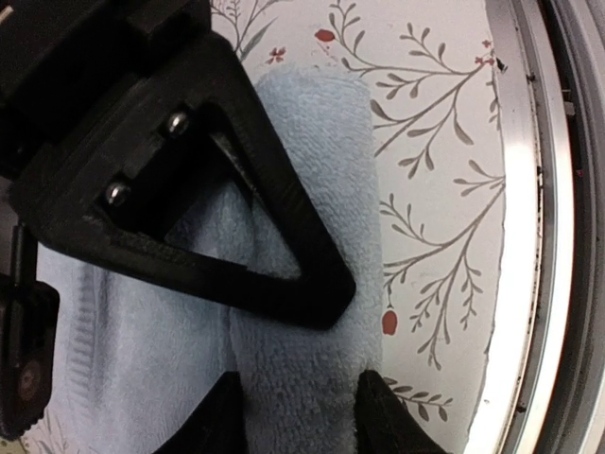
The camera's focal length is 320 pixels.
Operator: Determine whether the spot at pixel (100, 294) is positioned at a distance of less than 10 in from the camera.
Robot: Yes.
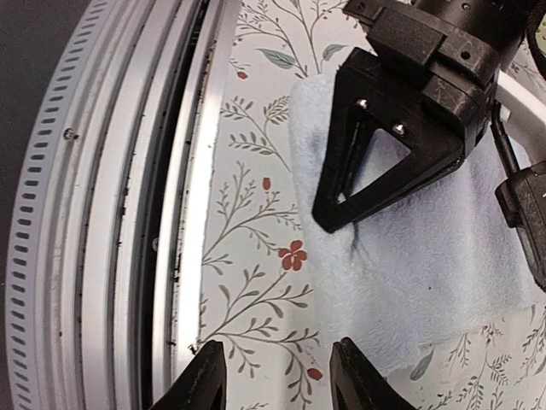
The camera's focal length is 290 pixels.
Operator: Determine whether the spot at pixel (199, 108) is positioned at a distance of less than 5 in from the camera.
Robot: No.
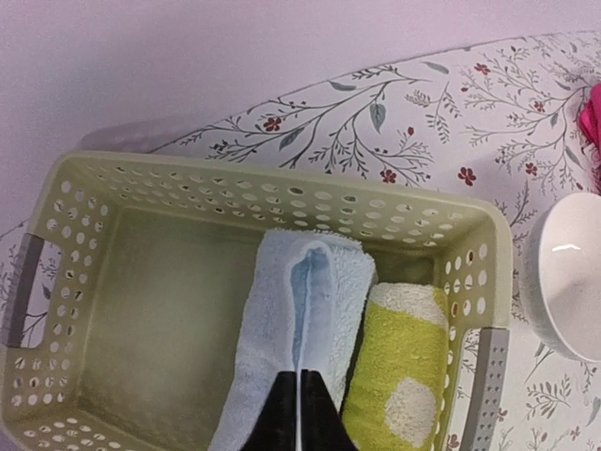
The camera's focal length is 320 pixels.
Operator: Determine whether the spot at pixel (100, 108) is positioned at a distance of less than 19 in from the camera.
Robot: Yes.
